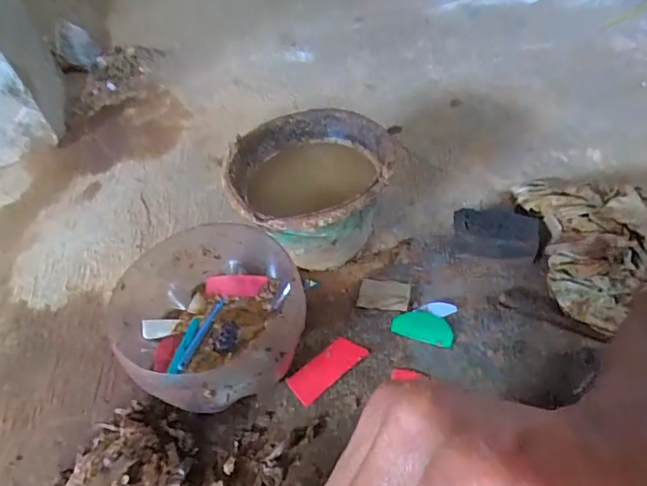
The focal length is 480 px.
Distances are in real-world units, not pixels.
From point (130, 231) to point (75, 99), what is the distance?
2.069 feet

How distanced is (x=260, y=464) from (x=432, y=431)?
505mm

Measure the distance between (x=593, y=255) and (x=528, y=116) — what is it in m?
0.471

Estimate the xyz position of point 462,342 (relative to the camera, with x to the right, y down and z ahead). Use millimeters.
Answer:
(190, 137, 660)

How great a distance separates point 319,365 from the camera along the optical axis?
0.657 m

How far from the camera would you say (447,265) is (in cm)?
75.3

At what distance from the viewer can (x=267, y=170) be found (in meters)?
0.795

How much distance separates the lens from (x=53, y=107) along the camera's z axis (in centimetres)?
115.6

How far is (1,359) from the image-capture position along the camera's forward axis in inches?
28.75

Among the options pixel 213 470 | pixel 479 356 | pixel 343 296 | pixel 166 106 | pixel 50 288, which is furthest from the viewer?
pixel 166 106

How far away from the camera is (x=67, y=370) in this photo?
0.711 m

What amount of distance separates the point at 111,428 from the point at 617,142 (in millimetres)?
925

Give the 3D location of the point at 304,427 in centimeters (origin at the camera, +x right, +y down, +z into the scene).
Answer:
(-2.3, 22.9, 59.8)

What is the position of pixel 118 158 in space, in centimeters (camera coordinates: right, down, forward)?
(-47.5, -19.6, 111.2)

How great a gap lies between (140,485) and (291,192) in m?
0.476

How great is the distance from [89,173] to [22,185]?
0.468 feet

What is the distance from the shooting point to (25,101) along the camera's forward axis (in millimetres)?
1044

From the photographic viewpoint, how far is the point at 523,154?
950 millimetres

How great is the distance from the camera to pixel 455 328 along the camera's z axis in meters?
0.673

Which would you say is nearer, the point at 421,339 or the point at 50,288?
the point at 421,339

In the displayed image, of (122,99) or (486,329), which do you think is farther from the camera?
(122,99)

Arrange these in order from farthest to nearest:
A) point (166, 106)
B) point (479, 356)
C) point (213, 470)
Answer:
point (166, 106) → point (479, 356) → point (213, 470)

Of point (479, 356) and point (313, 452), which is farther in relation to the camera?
point (479, 356)
